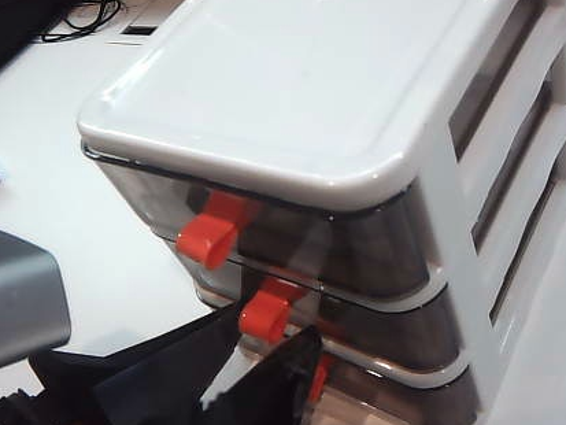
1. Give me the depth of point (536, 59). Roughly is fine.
Approximately 9 in
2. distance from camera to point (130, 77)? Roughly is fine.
Approximately 9 in
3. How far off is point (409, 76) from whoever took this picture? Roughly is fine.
Approximately 7 in
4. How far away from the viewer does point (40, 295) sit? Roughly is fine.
Approximately 6 in
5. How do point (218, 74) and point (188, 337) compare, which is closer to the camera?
Point (218, 74)
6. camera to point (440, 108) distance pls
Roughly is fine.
Approximately 6 in
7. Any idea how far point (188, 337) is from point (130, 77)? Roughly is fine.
Approximately 4 in
